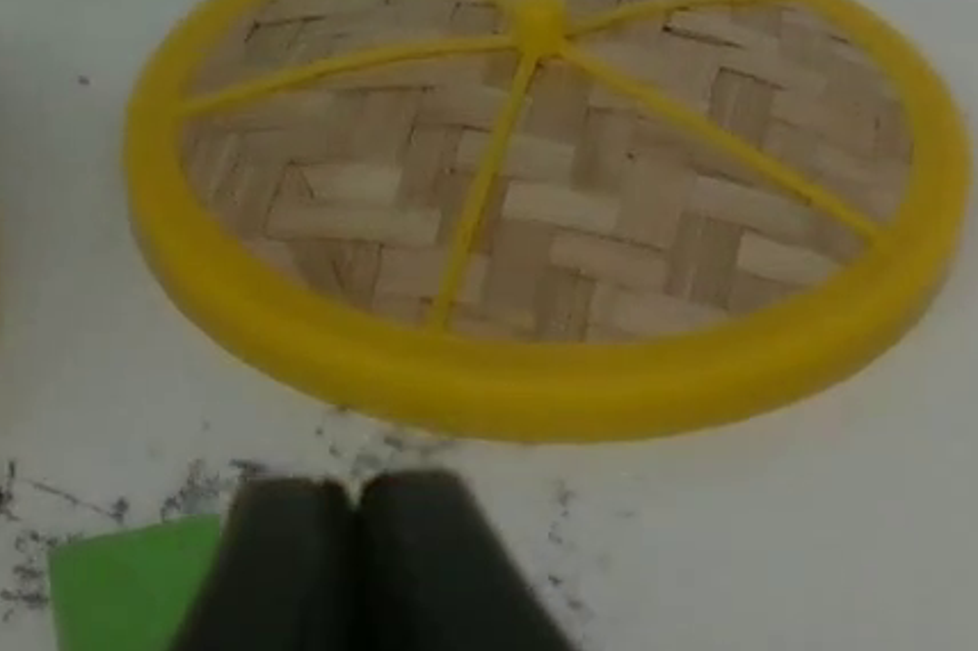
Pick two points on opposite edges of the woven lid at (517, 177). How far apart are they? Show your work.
True size: about 20.6 cm
Endpoints: (131, 177), (965, 177)
Size in the image = 965 - 131 = 834 px
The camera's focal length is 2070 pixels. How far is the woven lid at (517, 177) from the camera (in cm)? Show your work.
Distance from the camera = focal length * true size / size in the image = 2070 * 20.6 / 834 = 51.1 cm
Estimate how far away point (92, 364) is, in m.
0.494
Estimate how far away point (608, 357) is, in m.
0.459
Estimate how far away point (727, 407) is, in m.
0.462
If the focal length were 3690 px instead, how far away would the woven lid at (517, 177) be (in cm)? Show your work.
Distance from the camera = focal length * true size / size in the image = 3690 * 20.6 / 834 = 91.1 cm
